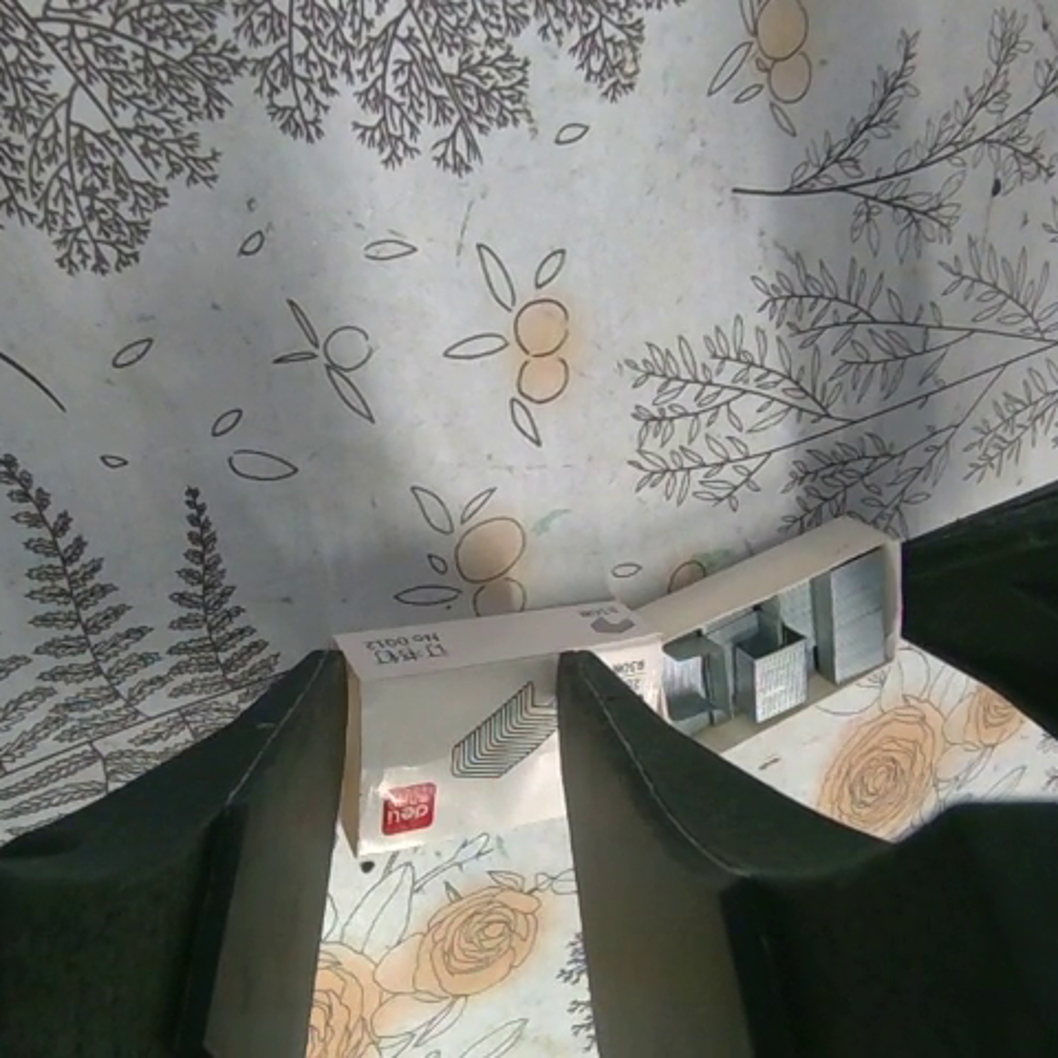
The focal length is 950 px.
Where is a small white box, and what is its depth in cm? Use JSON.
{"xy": [455, 761], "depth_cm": 14.9}
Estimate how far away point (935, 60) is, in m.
0.163
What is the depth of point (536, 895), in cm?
18.9
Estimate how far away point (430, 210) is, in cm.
13.5
